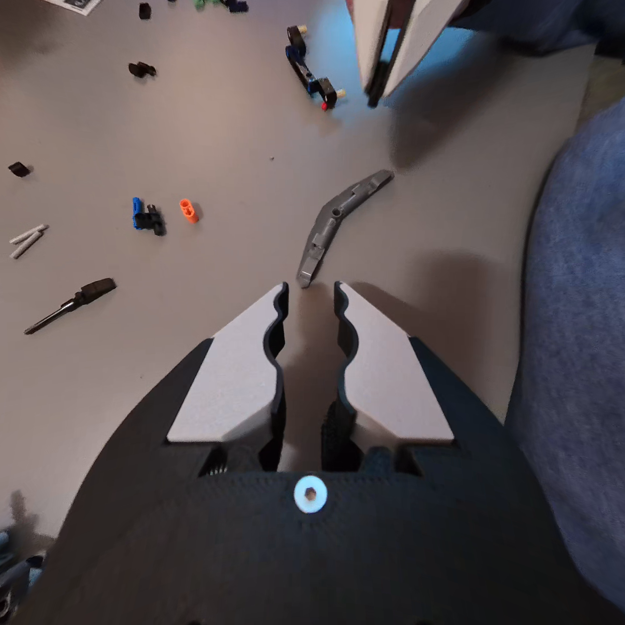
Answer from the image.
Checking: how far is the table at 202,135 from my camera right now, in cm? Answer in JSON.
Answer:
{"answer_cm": 20.7}
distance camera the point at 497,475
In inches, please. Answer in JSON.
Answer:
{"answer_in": 2.2}
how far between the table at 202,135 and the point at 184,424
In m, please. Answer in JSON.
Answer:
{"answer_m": 0.226}
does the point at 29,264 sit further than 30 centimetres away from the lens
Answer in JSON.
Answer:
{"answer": false}
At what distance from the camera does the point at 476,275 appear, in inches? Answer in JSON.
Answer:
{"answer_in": 7.0}
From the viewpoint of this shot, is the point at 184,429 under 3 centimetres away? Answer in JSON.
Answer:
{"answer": false}
